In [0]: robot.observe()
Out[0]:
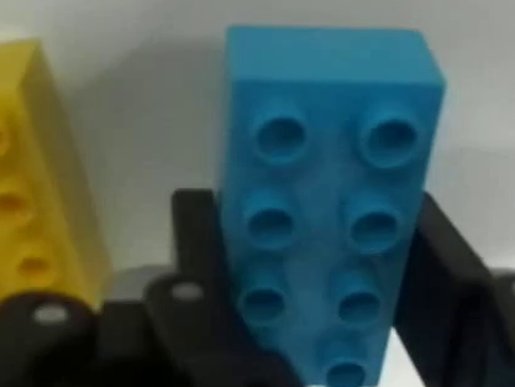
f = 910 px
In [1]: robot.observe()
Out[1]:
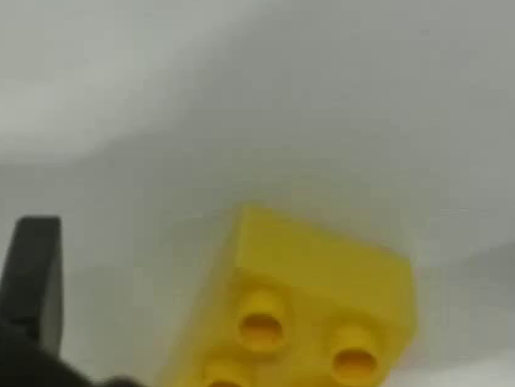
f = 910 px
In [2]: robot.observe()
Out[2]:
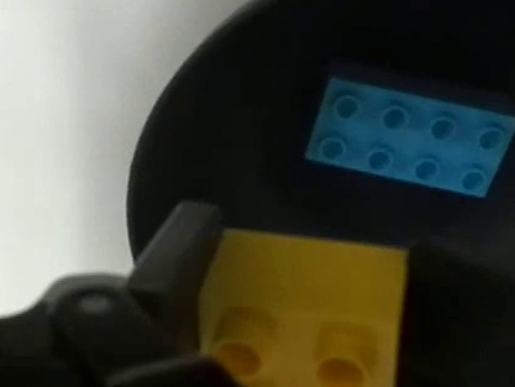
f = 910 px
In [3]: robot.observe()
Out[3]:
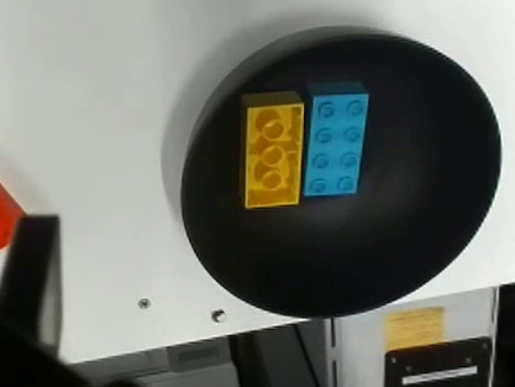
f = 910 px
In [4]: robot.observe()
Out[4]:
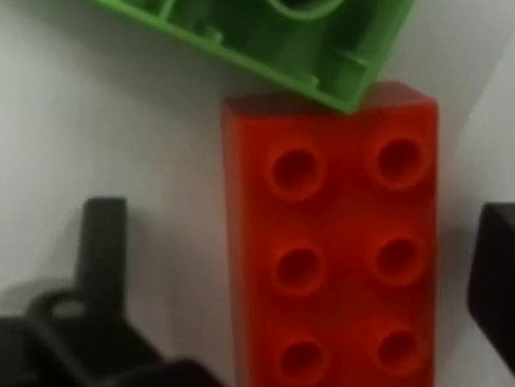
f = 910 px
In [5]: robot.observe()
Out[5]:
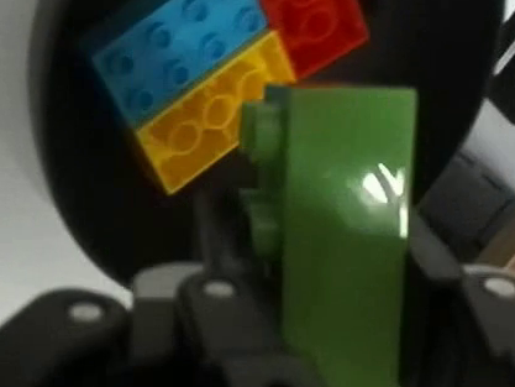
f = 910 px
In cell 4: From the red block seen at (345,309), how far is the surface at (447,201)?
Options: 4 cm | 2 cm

4 cm

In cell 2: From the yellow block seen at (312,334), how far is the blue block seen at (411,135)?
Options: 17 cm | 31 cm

17 cm

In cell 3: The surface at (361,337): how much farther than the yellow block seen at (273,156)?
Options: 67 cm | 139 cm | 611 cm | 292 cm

67 cm

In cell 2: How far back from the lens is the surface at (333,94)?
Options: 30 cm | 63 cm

30 cm

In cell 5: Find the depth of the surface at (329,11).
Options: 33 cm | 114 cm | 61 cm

33 cm

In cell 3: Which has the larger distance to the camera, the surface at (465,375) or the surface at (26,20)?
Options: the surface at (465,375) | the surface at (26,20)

the surface at (465,375)

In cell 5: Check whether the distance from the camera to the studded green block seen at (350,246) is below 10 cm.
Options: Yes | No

No

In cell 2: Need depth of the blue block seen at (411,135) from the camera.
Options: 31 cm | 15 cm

31 cm

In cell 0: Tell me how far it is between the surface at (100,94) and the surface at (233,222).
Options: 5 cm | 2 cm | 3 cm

5 cm

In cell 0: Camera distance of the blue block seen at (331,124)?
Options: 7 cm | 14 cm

14 cm

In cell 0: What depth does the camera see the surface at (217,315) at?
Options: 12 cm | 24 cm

12 cm

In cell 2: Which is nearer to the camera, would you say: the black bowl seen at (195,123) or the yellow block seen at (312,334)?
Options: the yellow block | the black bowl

the yellow block

